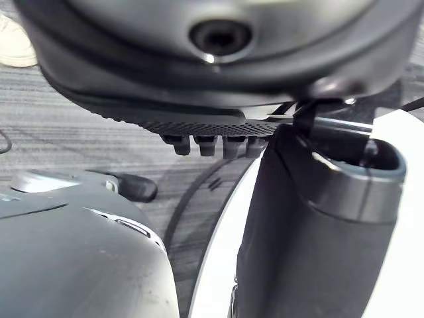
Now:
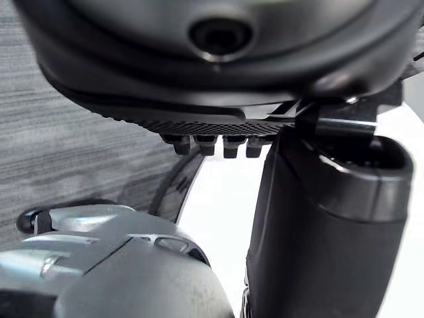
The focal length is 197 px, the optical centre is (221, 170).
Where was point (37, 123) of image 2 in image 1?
hidden
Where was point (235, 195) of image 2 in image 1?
hidden
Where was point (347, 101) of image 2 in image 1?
moved
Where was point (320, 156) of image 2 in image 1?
on the gripper
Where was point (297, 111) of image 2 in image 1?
on the gripper
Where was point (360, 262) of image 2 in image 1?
moved
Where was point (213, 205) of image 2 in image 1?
hidden
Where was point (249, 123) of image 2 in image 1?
on the gripper
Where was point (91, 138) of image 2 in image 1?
hidden
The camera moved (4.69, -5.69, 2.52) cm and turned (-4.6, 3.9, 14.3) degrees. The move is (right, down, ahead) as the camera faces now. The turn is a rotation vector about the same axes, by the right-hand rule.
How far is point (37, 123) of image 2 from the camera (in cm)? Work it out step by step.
Match in image 1: hidden, so can't triangulate
Estimated depth ≈ 49.5 cm
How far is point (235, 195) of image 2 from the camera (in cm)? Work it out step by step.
Match in image 1: hidden, so can't triangulate
Estimated depth ≈ 26.9 cm
